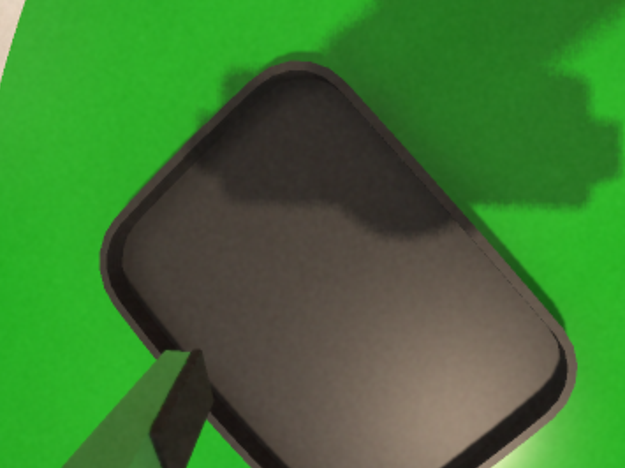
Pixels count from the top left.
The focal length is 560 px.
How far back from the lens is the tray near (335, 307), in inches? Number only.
8.9
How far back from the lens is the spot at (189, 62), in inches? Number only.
9.4
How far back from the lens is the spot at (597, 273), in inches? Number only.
8.1
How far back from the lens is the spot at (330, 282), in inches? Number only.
8.9
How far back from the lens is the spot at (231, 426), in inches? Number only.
9.1
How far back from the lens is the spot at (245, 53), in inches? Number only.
9.1
